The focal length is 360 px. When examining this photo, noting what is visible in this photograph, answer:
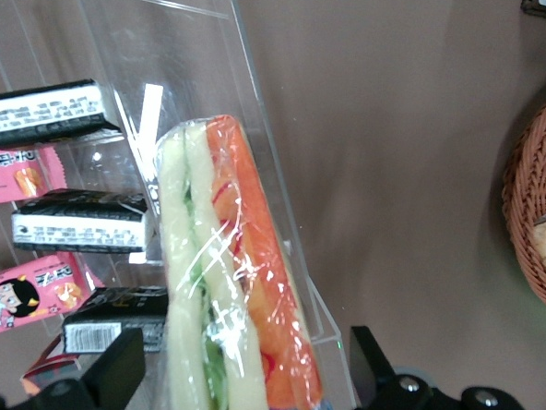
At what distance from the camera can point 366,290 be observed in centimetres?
38.3

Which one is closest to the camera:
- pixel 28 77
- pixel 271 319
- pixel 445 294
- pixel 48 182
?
pixel 271 319

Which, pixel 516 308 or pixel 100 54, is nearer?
pixel 100 54

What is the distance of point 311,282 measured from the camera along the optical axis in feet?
1.217

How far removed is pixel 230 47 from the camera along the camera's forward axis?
327 millimetres

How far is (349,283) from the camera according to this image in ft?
1.246

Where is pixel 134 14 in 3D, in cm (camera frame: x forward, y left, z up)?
(31.5, 12.3, 17.0)

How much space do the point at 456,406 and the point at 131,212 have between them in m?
0.183

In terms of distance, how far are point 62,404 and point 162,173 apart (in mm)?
107

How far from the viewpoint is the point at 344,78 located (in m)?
0.341

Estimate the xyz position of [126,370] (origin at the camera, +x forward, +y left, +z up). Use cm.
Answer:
(12.2, 5.1, -5.8)

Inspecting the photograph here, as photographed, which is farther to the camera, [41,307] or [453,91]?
[453,91]

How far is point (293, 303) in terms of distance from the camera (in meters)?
0.136

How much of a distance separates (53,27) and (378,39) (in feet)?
0.969

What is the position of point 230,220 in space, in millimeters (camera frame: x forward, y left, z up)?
(151, 18, -7)

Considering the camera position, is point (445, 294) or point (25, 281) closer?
point (25, 281)

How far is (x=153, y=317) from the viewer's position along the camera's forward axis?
221mm

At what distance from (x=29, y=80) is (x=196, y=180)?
0.257 metres

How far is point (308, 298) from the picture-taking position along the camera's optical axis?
0.360 metres

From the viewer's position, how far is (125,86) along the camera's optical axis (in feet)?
1.064

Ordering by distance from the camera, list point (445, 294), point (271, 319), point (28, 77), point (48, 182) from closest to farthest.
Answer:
1. point (271, 319)
2. point (48, 182)
3. point (28, 77)
4. point (445, 294)

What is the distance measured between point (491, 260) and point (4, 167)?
471mm

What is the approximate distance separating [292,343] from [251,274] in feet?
0.096
